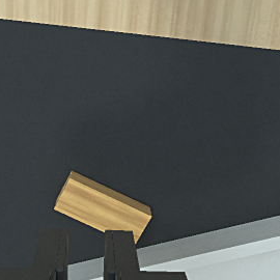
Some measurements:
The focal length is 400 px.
Q1. How far off is the block at <101, 206> from whoever took this picture, in m?
A1. ~0.223 metres.

Q2. How far does the camera sit from point <164, 103>, in m?
A2. ~0.219 metres.

Q3. Estimate the true distance between point <213, 164> and the block at <101, 206>. Use m.
A3. ~0.066 metres.

